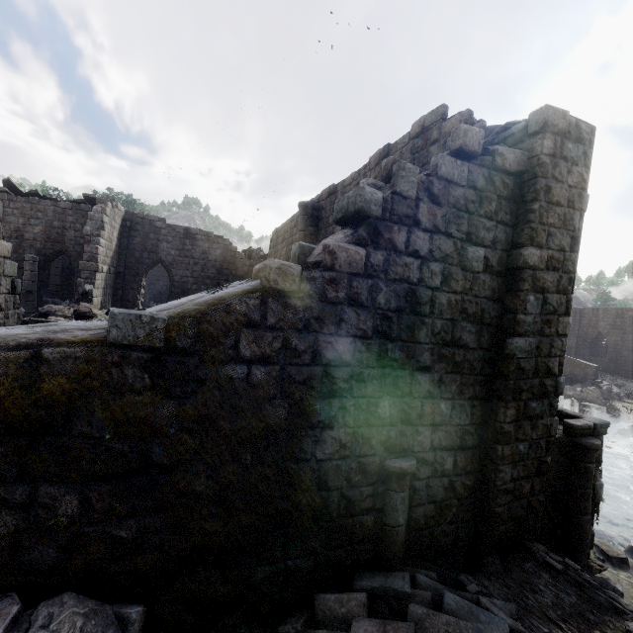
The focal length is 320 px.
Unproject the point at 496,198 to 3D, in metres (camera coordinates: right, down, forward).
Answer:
(2.88, -1.89, 5.07)

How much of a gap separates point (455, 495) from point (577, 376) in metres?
33.3

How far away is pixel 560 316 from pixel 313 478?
4881 millimetres

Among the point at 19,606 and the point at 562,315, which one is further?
the point at 562,315

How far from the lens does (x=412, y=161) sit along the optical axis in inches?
322

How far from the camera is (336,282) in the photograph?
4.17m

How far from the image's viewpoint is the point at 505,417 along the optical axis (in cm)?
512

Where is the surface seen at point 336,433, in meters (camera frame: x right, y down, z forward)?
(0.27, 1.58, 4.27)

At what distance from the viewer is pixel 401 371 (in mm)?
4641

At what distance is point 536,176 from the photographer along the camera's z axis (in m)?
5.00

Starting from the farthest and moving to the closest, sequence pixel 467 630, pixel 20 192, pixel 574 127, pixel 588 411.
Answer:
pixel 588 411
pixel 20 192
pixel 574 127
pixel 467 630

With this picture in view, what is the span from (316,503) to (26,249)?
22.7 meters

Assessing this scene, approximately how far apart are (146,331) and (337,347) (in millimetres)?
2265

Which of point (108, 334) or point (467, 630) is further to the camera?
point (467, 630)

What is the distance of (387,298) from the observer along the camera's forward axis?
176 inches

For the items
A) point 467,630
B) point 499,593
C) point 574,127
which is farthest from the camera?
point 574,127

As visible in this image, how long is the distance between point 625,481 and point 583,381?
15040 mm

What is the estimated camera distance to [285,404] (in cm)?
393

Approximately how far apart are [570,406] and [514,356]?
28.2m

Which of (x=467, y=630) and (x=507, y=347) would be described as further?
(x=507, y=347)

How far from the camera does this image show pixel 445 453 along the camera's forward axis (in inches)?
199

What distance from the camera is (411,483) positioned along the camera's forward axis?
484 cm

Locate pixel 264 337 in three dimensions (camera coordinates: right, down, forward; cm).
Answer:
(-63, 26, 381)
